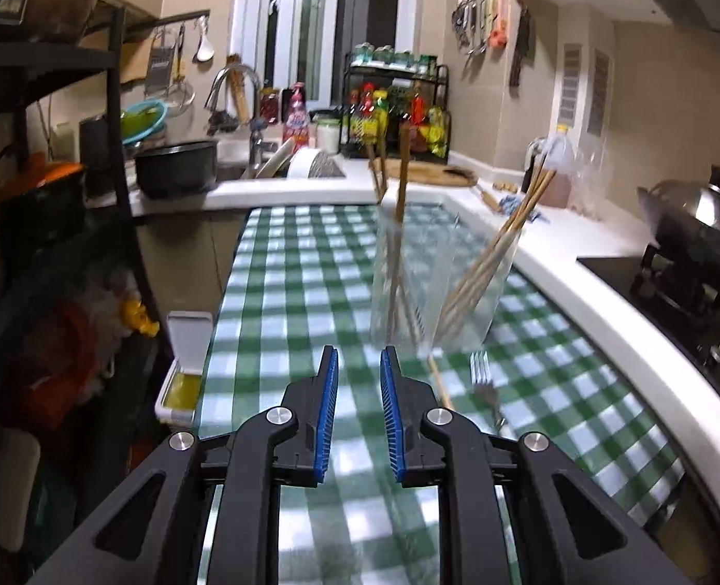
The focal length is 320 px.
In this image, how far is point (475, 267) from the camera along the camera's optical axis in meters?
0.307

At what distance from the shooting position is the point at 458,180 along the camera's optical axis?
2.771 ft

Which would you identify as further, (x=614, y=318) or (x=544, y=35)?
(x=544, y=35)

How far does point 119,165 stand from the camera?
0.540 meters

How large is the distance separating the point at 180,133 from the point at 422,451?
1385 mm

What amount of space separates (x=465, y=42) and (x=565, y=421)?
1222 mm

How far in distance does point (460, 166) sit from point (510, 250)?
0.896 metres

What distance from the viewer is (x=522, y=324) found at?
0.409 metres

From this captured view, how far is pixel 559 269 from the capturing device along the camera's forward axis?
444mm

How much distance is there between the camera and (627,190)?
697 millimetres

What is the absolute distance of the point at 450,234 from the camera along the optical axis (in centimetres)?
27.7

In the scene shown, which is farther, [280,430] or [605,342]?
[605,342]

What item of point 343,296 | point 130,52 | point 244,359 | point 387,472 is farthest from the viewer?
point 130,52

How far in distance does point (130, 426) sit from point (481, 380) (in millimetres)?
749

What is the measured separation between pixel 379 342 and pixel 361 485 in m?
0.164

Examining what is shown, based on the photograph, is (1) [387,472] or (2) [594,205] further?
(2) [594,205]

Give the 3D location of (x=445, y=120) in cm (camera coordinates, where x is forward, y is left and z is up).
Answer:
(106.3, -32.9, 65.7)

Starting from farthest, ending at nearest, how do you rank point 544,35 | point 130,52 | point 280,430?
point 130,52 > point 544,35 > point 280,430

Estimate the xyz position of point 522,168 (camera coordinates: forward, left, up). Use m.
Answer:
(0.903, -0.544, 0.406)

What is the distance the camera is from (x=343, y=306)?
1.388 feet

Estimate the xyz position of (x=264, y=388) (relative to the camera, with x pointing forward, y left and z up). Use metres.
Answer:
(0.297, 0.094, -0.096)

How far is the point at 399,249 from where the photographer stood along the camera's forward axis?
283 millimetres

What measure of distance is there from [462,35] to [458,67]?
0.451 ft
